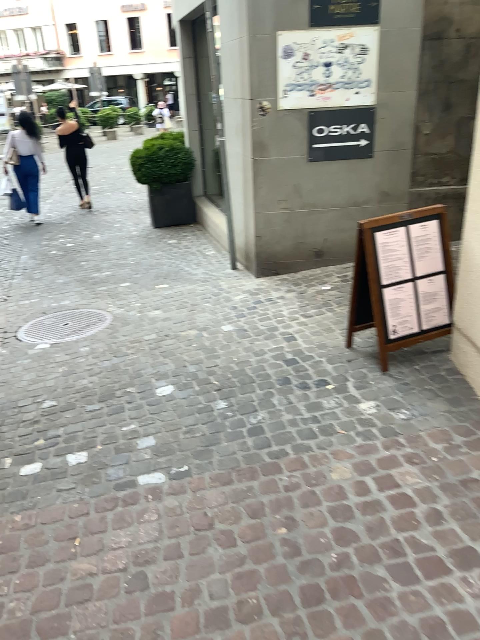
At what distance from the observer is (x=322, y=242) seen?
4879 millimetres

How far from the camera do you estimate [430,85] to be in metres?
4.29

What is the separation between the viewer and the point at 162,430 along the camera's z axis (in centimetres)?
270

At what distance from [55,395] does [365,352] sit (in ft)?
6.14

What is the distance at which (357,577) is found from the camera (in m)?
1.75

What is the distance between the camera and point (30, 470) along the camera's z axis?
248 centimetres

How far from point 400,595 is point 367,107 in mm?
3798

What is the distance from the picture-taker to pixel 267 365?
3.23 meters

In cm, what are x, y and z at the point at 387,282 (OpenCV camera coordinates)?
(82, -17, 295)

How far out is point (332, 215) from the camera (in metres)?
4.77

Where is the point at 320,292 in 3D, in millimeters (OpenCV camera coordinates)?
(663, -167, 4352)

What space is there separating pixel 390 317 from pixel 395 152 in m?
2.16

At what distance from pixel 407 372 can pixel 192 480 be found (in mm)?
1381

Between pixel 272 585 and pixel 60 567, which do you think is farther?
pixel 60 567

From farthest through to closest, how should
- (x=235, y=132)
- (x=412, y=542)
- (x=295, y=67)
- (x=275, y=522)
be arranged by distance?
(x=235, y=132) > (x=295, y=67) > (x=275, y=522) > (x=412, y=542)

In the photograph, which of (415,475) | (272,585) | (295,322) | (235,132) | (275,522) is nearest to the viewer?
(272,585)

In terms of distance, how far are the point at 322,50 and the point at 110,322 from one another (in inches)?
108

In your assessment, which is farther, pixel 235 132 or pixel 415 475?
pixel 235 132

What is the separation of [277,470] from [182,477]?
1.37 ft

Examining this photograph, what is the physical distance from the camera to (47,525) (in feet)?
7.02

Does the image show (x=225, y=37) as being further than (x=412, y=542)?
Yes

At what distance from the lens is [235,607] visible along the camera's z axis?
1688 mm

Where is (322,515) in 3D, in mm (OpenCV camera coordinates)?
(321, 775, 2043)
